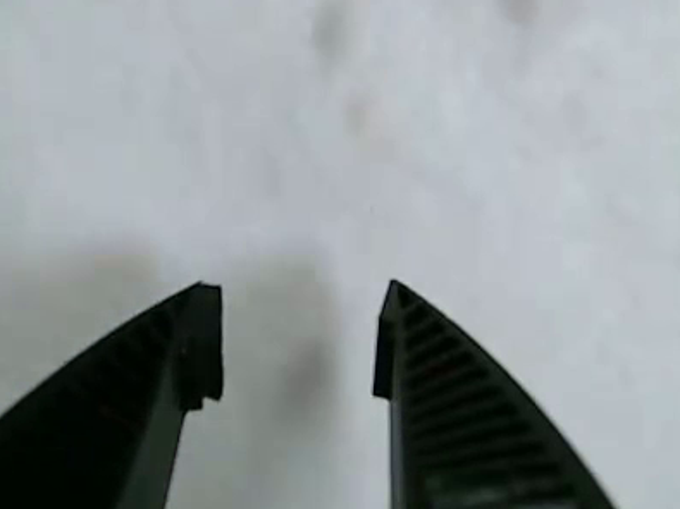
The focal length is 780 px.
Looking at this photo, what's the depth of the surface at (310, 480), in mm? Approx. 138 mm
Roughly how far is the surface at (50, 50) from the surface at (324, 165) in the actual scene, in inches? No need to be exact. Approx. 2 in
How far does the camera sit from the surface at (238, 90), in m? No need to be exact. Approx. 0.15 m
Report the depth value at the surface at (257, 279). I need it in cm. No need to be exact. Approx. 14 cm
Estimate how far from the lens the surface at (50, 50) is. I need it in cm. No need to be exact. Approx. 14 cm
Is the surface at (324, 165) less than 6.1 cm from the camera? Nope
